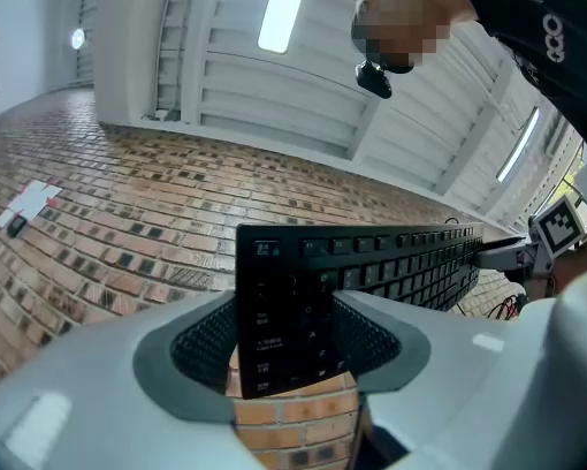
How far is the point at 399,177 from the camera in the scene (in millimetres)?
1868

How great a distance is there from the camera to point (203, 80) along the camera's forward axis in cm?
98.5

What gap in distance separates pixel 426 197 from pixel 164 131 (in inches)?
94.86

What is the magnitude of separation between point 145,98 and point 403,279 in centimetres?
184.7

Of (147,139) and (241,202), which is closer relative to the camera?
(241,202)

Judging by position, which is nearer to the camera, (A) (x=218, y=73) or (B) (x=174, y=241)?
(B) (x=174, y=241)

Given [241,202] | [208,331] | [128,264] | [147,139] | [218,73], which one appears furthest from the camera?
[218,73]

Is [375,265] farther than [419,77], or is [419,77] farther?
[419,77]

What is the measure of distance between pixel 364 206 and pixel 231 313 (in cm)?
101.6

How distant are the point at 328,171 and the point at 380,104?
78.3 centimetres

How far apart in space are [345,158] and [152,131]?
5.543 ft

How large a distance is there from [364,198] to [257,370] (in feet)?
3.615

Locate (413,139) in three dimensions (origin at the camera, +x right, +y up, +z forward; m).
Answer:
(1.326, 0.987, 1.504)

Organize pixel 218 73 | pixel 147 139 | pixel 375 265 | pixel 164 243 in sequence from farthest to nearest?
pixel 218 73
pixel 147 139
pixel 164 243
pixel 375 265

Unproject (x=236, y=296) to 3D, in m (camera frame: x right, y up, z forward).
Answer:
(-0.029, -0.032, 0.086)

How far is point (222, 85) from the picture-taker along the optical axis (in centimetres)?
105.0

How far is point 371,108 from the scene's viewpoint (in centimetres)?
120.8

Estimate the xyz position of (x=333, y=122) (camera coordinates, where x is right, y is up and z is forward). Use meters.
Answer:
(0.375, 1.019, 1.374)

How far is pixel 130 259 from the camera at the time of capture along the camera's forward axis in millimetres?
390

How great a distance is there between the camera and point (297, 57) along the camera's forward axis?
935mm

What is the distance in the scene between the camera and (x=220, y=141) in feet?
3.307

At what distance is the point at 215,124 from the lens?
1297mm

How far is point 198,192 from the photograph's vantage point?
64.6cm
